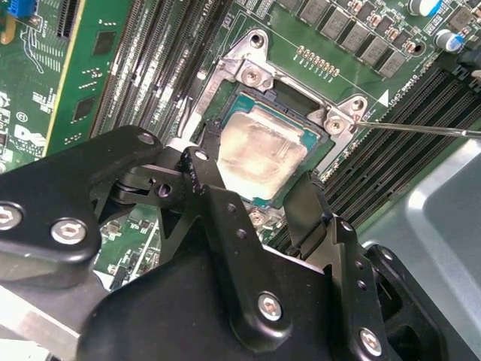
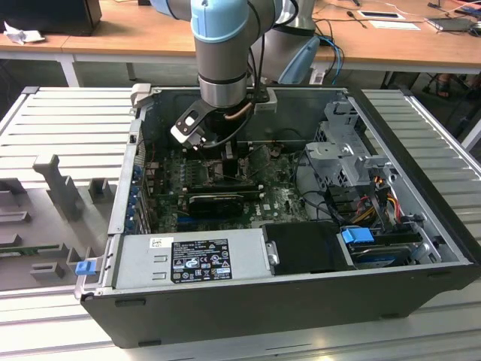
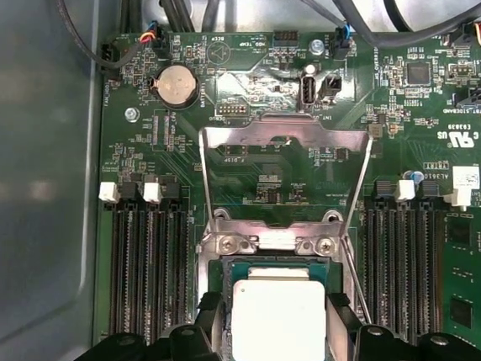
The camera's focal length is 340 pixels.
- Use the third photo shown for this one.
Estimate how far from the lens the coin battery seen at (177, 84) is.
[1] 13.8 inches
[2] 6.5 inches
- 2
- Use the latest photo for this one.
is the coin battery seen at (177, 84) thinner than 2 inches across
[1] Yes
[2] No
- 1
